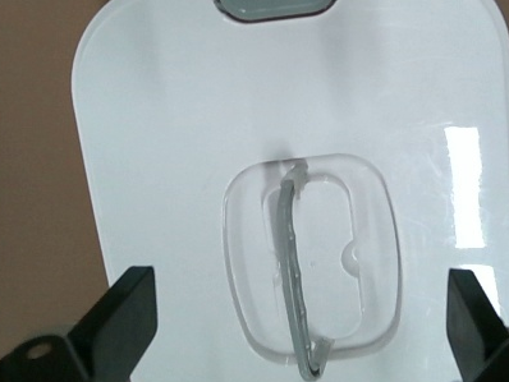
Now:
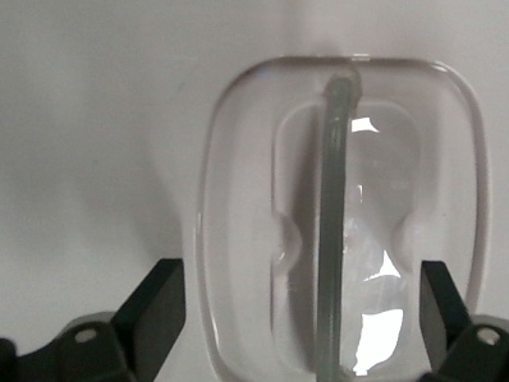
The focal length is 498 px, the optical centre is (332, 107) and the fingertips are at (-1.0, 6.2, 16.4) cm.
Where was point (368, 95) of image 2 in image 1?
[315, 175]
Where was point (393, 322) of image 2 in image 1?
[351, 307]
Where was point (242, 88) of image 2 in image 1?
[240, 182]
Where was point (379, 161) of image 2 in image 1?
[329, 213]
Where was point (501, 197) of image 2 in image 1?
[408, 224]
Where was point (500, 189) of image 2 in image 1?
[407, 220]
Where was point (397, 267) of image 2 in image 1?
[348, 274]
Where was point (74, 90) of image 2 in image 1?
[147, 196]
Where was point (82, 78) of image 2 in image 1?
[151, 189]
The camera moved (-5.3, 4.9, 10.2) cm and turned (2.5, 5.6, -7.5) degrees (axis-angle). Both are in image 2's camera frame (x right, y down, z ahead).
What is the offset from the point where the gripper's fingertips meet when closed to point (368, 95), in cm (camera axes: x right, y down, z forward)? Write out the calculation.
Match in image 1: (315, 175)
Lens distortion: small
Without the rotation = (315, 175) rotated by (-2.5, -5.6, 7.5) degrees = (255, 192)
Disparity in x = 255 - 368 = -113 px
Pixels from centre = 255 - 332 = -77 px
Depth = (focal length · move right - pixels from centre · move ahead) / disparity = (498 · (-5.3) - (-77) · 10.2) / (-113) = (-2639.4 - (-785.4)) / (-113) = -1854 / (-113) = 16.4 cm
Right of the camera = (x - centre x) · depth / focal length = (368 - 332) · 16.4 / 498 = 1.2 cm
Down from the camera = (y - centre y) · depth / focal length = (95 - 107) · 16.4 / 498 = -0.4 cm
From the fingertips = (right, down, depth) - fingertips = (1.2, -0.4, 16.4) - (-1.0, 6.2, 16.4) = (2.2, -6.6, 0.0) cm
Between the fingers? no
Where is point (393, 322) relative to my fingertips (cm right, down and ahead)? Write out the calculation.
Match in image 1: (351, 307)
Lens distortion: small
Without the rotation = (351, 307) rotated by (-2.5, -5.6, 7.5) degrees = (274, 331)
Disparity in x = 274 - 393 = -119 px
Pixels from centre = 274 - 332 = -58 px
Depth = (focal length · move right - pixels from centre · move ahead) / disparity = (498 · (-5.3) - (-58) · 10.2) / (-119) = (-2639.4 - (-591.6)) / (-119) = -2047.8 / (-119) = 17.2 cm
Right of the camera = (x - centre x) · depth / focal length = (393 - 332) · 17.2 / 498 = 2.1 cm
Down from the camera = (y - centre y) · depth / focal length = (322 - 107) · 17.2 / 498 = 7.4 cm
From the fingertips = (right, down, depth) - fingertips = (2.1, 7.4, 17.2) - (-1.0, 6.2, 16.4) = (3.1, 1.2, 0.8) cm
Between the fingers? maybe
